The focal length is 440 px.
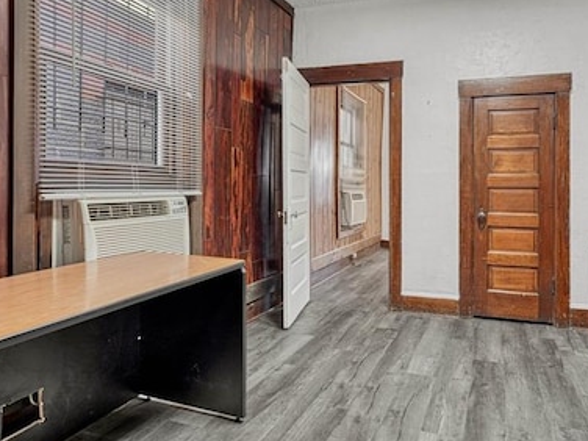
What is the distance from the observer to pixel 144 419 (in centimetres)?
236

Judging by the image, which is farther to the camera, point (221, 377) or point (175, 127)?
point (175, 127)

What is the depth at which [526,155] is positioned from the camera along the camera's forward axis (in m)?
3.56

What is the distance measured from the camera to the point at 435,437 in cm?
201

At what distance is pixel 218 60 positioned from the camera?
3.31m

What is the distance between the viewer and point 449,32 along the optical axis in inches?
148

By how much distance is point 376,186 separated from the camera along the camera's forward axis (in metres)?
8.09

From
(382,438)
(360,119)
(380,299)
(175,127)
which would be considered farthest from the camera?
(360,119)

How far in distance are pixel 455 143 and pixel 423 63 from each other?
2.68ft

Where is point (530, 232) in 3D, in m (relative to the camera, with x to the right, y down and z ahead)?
(2.09, 0.10, 3.58)

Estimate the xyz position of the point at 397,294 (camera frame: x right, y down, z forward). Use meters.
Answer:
(1.01, 0.70, 4.09)

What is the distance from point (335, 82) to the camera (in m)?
4.26

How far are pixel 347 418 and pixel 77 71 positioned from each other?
7.11 feet

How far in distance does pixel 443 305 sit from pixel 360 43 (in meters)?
2.63

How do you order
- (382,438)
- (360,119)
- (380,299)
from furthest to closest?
(360,119), (380,299), (382,438)

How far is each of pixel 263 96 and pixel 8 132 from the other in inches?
88.4

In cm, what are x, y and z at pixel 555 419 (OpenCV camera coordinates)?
(131, 100, 206)

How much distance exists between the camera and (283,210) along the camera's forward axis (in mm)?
3563

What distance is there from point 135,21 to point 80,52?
443 millimetres

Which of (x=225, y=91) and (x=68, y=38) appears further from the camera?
(x=225, y=91)

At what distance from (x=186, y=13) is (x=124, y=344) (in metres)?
2.08

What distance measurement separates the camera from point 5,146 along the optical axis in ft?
6.73

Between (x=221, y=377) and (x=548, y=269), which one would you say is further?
(x=548, y=269)
